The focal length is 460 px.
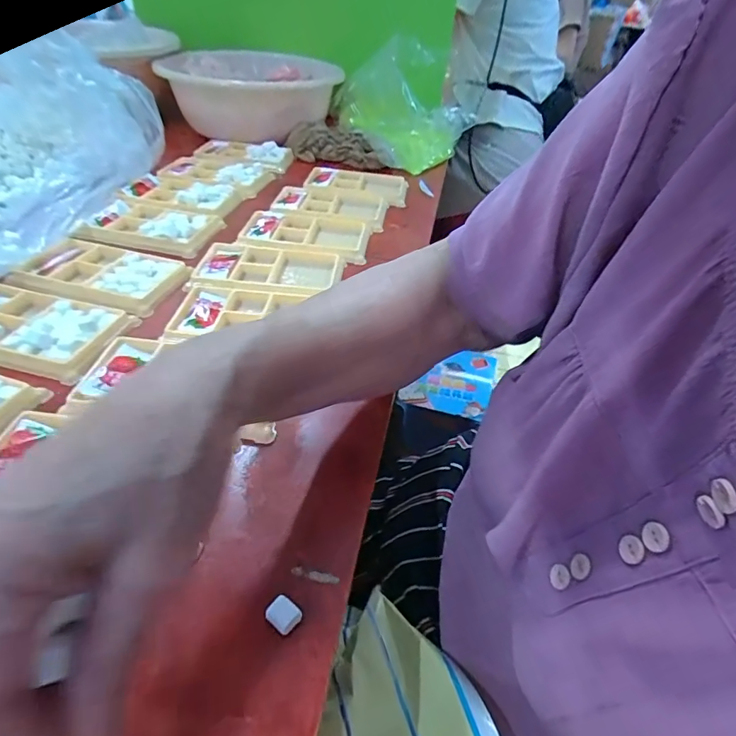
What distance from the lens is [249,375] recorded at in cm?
16.9

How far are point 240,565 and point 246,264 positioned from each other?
0.289 meters

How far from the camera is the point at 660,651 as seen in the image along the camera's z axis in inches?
7.41

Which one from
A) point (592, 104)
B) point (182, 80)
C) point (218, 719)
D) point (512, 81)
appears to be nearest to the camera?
point (218, 719)

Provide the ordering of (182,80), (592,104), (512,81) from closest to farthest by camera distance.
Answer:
(592,104), (182,80), (512,81)

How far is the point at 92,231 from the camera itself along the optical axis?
459 millimetres

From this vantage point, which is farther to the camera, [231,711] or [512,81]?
[512,81]

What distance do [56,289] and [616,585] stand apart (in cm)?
45.0

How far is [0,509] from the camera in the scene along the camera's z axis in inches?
4.73

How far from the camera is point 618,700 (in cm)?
20.1

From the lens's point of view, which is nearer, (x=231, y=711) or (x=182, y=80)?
(x=231, y=711)

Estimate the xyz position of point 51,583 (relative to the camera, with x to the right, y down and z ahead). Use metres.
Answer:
(-0.083, 0.056, 0.120)

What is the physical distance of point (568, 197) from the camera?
0.724ft

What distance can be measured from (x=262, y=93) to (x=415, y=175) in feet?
0.773

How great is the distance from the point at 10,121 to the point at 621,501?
0.737 m

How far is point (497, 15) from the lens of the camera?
93.1 cm

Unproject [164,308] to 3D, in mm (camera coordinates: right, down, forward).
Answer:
(-175, -51, 395)

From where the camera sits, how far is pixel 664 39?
0.175 m

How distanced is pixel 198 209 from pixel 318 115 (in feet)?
0.997

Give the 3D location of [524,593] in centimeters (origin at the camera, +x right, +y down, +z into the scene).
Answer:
(8.8, 12.7, 26.0)

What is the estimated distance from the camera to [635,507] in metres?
0.215

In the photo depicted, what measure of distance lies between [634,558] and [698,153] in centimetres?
17.4

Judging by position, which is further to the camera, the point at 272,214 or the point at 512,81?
the point at 512,81
